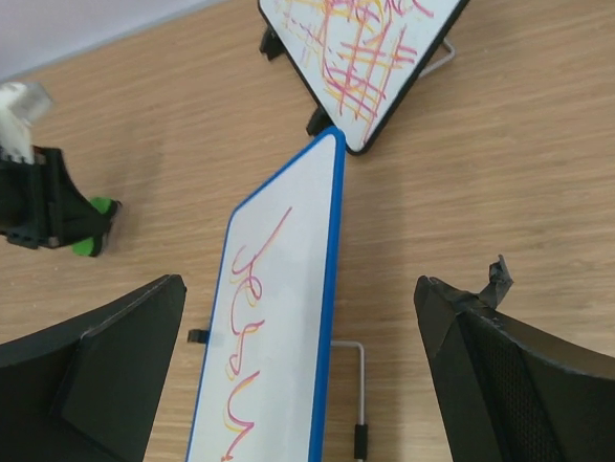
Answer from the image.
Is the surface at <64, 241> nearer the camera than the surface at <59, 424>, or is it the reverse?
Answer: The surface at <59, 424>.
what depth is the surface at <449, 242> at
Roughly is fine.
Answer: 36 centimetres.
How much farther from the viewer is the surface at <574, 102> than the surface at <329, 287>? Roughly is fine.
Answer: 13 centimetres.
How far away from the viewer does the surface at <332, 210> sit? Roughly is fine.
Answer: 25 centimetres.
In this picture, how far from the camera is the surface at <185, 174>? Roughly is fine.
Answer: 51 centimetres.
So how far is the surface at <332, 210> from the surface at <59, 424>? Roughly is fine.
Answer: 19 centimetres.
